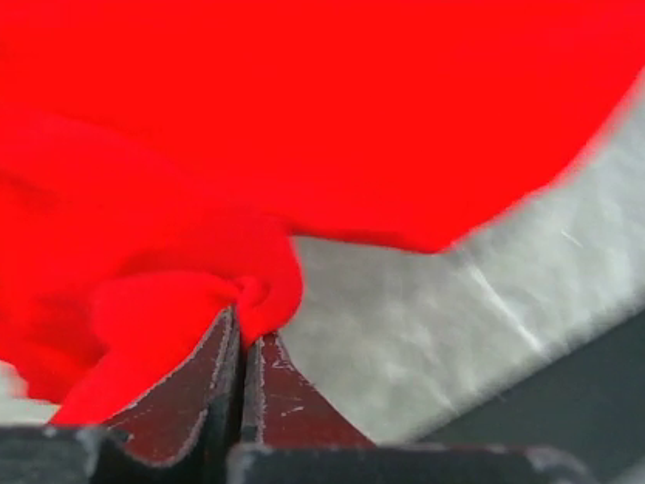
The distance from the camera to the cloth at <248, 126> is 16.1 inches.
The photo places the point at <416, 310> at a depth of 19.1 inches.
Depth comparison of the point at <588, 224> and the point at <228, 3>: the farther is the point at <588, 224>.
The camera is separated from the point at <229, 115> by 16.2 inches.
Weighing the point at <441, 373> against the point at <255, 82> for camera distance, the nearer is the point at <255, 82>.
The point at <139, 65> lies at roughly 16.2 inches from the camera.
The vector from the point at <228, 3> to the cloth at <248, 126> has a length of 4.0 inches.
